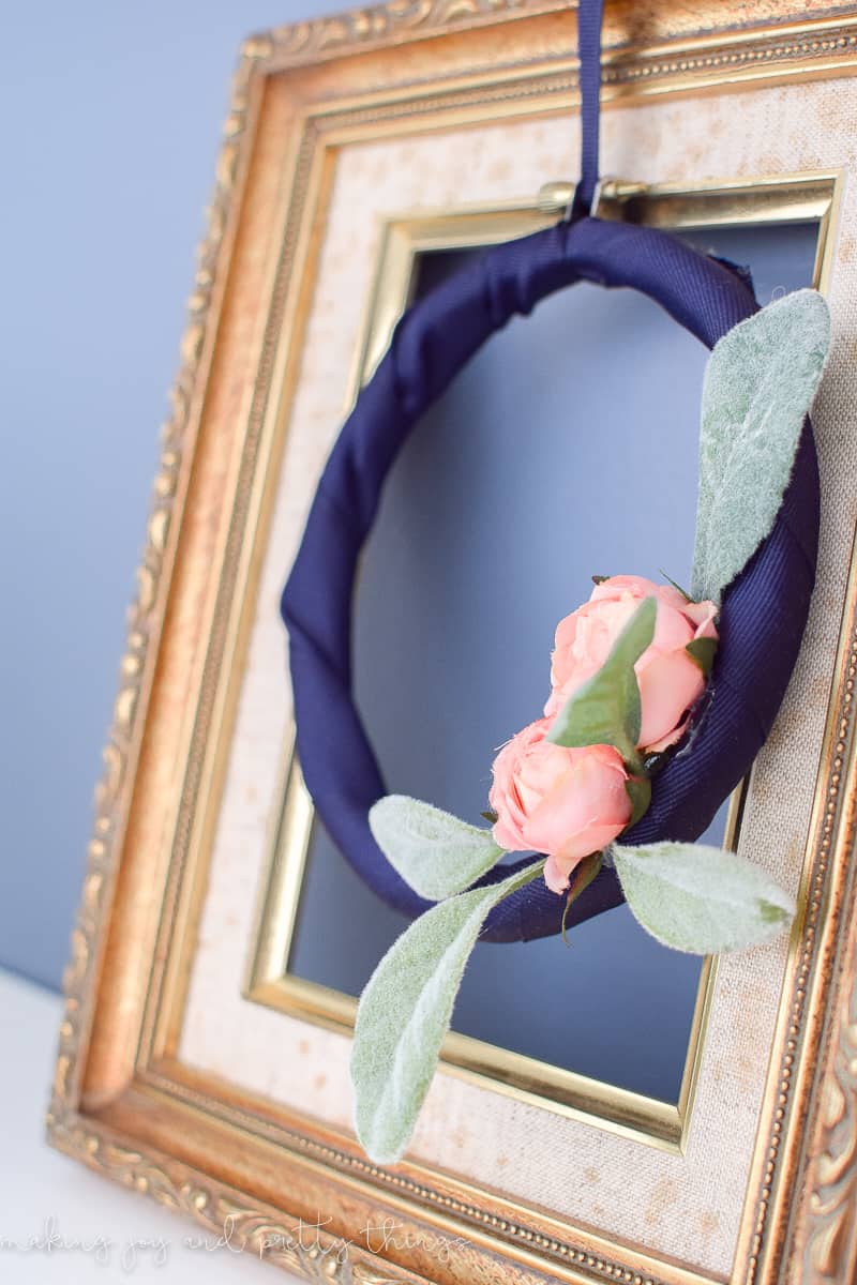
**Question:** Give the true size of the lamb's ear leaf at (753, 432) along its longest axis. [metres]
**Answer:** 0.062

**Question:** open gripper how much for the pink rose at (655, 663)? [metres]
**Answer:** 0.034

